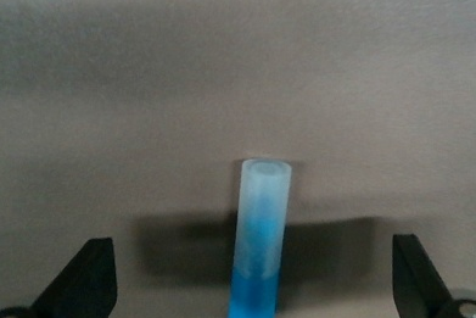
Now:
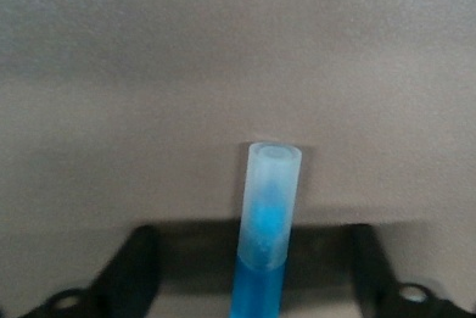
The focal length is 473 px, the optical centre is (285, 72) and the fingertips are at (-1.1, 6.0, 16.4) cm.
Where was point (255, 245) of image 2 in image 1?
[249, 255]
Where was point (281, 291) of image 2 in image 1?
[277, 294]
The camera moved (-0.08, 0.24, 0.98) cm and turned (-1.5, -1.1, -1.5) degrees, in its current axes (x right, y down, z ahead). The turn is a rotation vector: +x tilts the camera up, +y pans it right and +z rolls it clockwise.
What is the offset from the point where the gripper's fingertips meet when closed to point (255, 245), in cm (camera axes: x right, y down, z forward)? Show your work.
Same point in image 1: (249, 255)
Lens distortion: small
Corrected for the turn = (249, 255) rotated by (1.5, 1.1, 1.5) degrees = (254, 240)
Shift in y = 240 - 245 = -5 px, too small to triangulate
Estimated depth ~ 13.5 cm
Right of the camera = (x - centre x) * depth / focal length = (255 - 285) * 13.5 / 473 = -0.9 cm
Down from the camera = (y - centre y) * depth / focal length = (245 - 72) * 13.5 / 473 = 4.9 cm
From the fingertips = (right, down, depth) - fingertips = (-0.9, 4.9, 13.5) - (-1.1, 6.0, 16.4) = (0.2, -1.1, -2.9) cm
If I closed now, would that point be between the fingertips? maybe
